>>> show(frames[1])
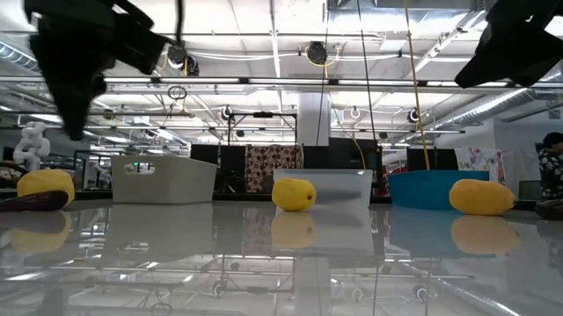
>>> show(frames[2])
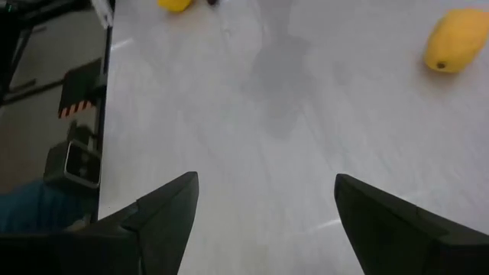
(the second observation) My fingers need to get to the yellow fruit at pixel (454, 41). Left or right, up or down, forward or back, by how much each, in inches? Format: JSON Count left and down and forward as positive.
{"left_in": -7.1, "down_in": -2.4, "forward_in": 5.7}
